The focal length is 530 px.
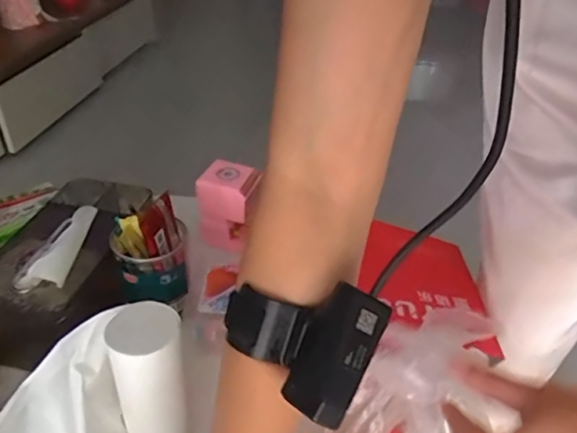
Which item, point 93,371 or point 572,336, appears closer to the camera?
point 93,371

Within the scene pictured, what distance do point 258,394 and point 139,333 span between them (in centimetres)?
16.1

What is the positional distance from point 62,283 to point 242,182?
0.27 meters

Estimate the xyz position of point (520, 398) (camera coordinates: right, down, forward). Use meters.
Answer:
(0.130, 0.103, 0.295)

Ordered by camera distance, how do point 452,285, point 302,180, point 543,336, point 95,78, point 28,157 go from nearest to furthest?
point 302,180
point 543,336
point 452,285
point 28,157
point 95,78

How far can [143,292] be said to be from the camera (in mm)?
570

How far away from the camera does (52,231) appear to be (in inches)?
24.04

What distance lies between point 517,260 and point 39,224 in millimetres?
528

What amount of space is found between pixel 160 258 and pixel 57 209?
174 millimetres

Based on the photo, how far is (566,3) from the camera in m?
0.42

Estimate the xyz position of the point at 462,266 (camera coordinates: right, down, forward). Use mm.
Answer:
(214, 61, 644)

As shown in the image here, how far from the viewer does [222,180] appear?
71.4 cm

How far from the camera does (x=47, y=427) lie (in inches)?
18.02

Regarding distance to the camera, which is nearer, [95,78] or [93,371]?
[93,371]

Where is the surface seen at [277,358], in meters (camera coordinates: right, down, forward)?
(-0.006, 0.080, 0.297)

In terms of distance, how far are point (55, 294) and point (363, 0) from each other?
444mm

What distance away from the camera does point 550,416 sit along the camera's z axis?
0.900ft

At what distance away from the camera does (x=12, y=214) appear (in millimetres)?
712

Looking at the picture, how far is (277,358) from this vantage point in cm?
29.7

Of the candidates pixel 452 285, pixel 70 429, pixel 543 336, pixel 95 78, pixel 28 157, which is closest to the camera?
pixel 70 429

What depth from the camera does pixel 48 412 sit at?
45.7cm

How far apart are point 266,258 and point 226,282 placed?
1.044ft

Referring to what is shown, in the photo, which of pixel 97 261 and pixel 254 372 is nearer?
pixel 254 372
